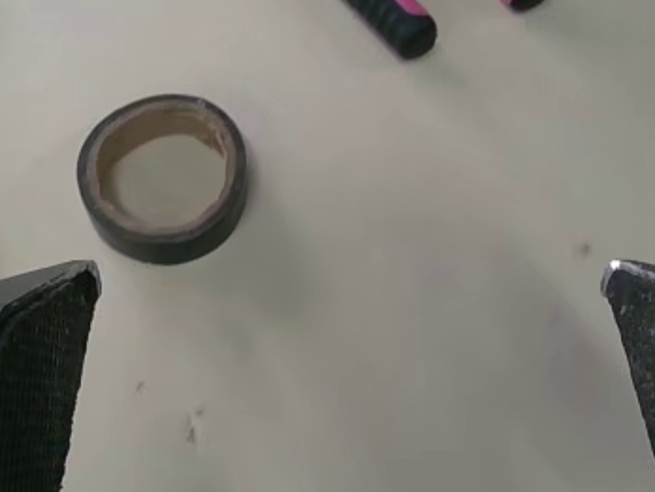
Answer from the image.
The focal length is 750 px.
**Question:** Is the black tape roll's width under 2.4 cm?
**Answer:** no

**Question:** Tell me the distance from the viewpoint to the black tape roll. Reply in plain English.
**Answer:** The distance between the lens and the black tape roll is 18.7 cm.

